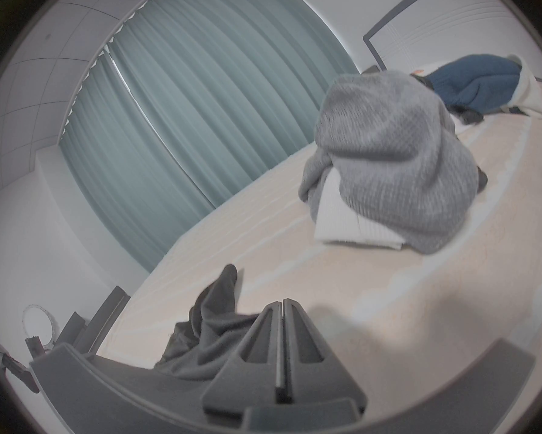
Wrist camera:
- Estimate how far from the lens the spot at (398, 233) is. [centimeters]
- Roughly 8.2 centimeters
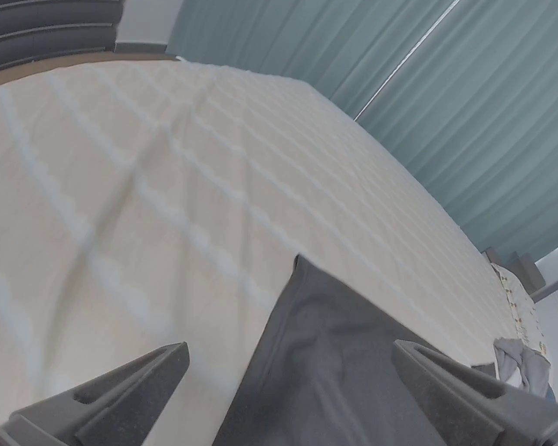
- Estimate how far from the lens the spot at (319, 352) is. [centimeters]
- Roughly 17.2 centimeters
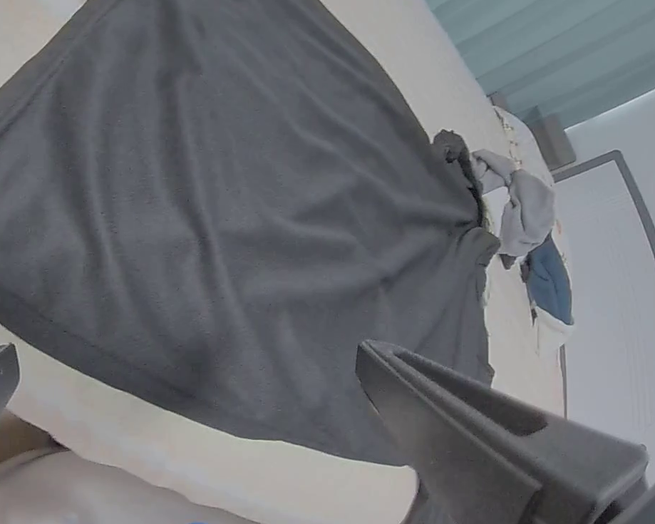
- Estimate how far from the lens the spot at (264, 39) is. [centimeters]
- Roughly 25.6 centimeters
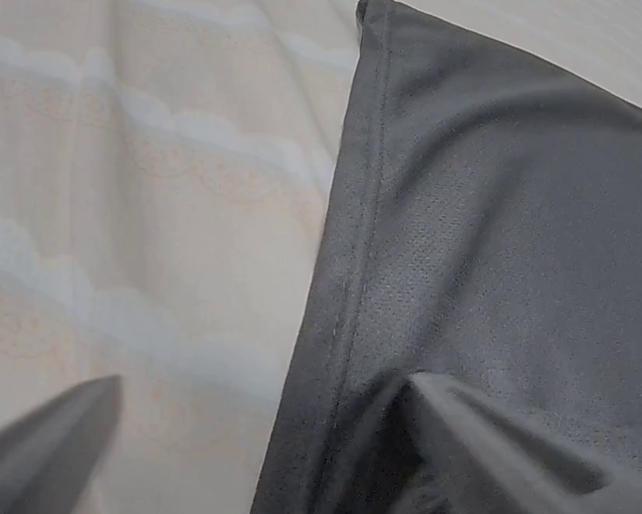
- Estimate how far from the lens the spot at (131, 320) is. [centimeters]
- Roughly 10.2 centimeters
